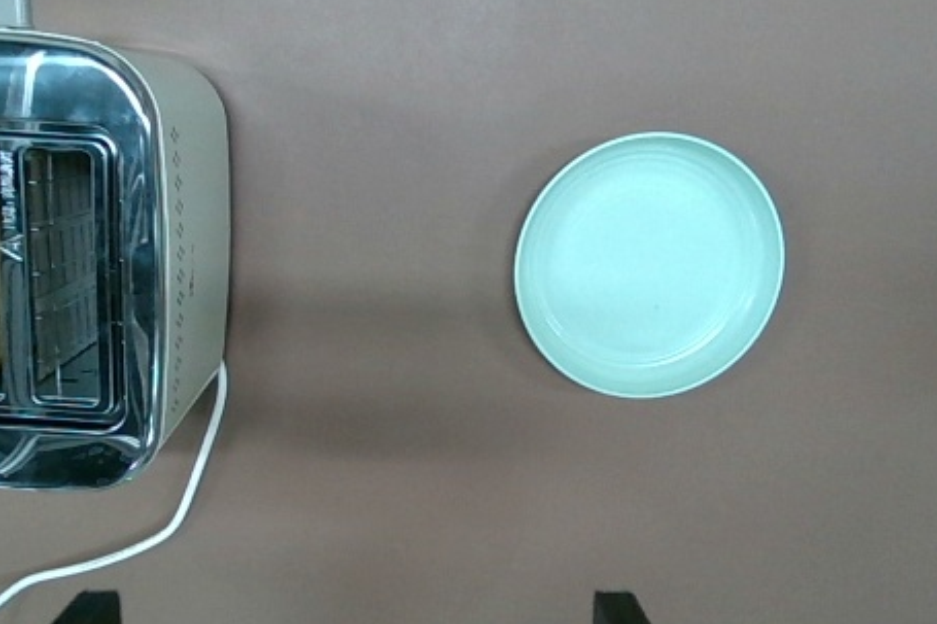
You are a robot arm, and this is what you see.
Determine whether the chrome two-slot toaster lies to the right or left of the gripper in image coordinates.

Left

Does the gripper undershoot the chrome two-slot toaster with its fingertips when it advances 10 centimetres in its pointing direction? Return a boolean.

True

